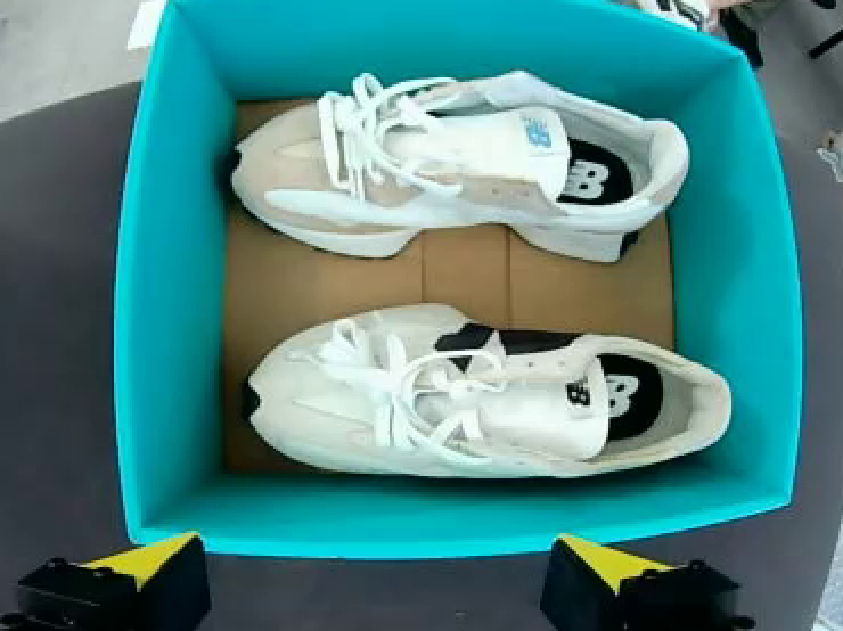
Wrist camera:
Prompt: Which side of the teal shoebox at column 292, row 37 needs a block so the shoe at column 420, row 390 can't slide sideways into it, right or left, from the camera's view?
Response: Right.

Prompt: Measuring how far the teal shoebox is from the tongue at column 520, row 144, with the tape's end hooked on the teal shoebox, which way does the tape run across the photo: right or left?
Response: Right.

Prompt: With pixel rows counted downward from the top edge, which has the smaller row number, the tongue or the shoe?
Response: The tongue.

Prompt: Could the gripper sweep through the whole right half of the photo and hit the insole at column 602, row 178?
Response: Yes.

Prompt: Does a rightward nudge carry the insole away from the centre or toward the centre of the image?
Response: Away from the centre.

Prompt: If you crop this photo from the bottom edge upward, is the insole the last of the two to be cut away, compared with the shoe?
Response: Yes.

